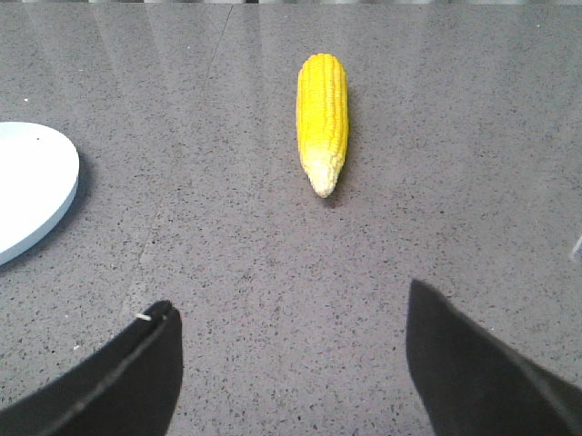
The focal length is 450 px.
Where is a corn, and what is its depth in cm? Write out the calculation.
Position in the image: (322, 84)
Edge pixels: (296, 125), (347, 125)
Apparent span = 347 − 296 = 51 px
Physical span ≈ 4.5 cm
Distance = focal length × physical span / apparent span = 450 × 4.5 / 51 = 39.7 cm
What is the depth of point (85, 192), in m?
0.393
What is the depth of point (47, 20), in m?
0.637
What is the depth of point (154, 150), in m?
0.432
